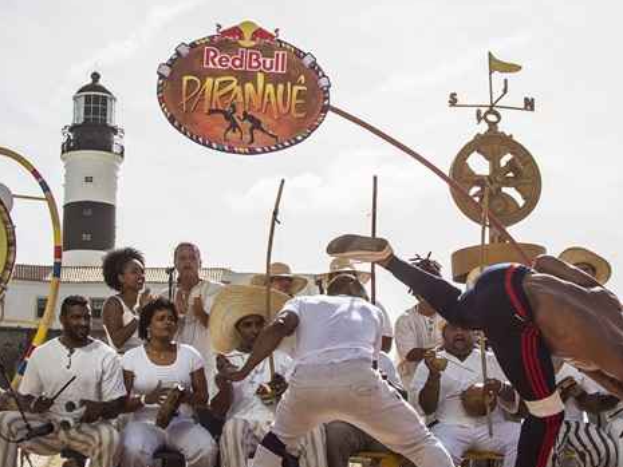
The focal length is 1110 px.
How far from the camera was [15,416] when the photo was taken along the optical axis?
6645 mm

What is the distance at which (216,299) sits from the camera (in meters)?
7.75

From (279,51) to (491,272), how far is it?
4031mm

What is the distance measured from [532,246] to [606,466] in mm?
1684

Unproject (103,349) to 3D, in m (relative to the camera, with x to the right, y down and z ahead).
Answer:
(-1.35, 0.76, 7.16)

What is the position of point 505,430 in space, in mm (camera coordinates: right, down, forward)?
(1318, 1339, 7638)

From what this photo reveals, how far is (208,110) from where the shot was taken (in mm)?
8731

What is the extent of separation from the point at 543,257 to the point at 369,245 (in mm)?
876

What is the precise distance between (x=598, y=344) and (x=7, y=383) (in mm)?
3254

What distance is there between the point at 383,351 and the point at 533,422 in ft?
7.07

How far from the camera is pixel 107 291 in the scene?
4932 centimetres

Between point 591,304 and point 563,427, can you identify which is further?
point 563,427

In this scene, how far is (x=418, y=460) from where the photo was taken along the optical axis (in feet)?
19.5

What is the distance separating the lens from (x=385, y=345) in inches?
292

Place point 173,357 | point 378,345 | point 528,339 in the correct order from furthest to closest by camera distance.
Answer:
point 173,357 > point 378,345 > point 528,339

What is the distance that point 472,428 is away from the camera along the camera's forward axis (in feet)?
25.1

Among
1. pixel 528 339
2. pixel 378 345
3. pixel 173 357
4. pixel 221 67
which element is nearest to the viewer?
pixel 528 339

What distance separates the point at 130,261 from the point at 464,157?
3.02 metres

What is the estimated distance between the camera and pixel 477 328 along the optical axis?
5.48 m

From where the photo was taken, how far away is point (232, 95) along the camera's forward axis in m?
8.79

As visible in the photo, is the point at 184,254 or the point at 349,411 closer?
the point at 349,411

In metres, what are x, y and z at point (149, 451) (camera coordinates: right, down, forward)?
(-1.02, 1.38, 6.94)

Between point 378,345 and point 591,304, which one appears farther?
point 378,345
